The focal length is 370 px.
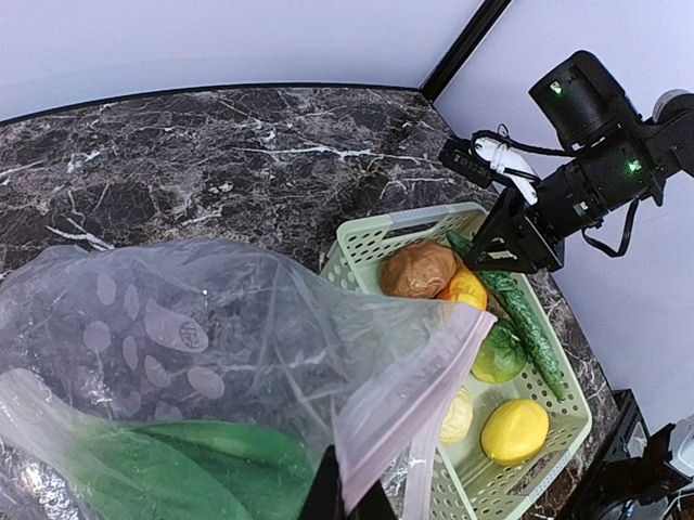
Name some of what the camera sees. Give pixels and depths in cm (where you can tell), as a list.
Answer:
- lemon (515, 430): 31.4 cm
- zipper (418, 384)

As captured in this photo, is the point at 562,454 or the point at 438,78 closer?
the point at 562,454

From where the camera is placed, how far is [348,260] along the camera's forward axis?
30.7 cm

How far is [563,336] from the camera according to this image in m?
0.494

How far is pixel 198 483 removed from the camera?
0.195 meters

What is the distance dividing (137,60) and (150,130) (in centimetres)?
10.4

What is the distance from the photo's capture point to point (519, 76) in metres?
0.566

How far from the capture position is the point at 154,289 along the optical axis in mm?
276

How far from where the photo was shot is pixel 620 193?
0.745 ft

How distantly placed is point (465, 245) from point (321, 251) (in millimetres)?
156

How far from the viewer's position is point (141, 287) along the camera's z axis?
272 mm

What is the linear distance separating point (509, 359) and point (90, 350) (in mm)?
384

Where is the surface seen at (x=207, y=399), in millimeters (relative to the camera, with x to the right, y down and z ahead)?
(-98, 104, 256)

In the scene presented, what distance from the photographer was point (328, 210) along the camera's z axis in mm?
423

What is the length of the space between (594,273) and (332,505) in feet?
2.182

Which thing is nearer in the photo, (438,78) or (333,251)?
(333,251)

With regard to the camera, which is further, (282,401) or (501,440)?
(501,440)

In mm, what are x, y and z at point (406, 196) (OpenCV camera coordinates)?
(92, -87, 492)
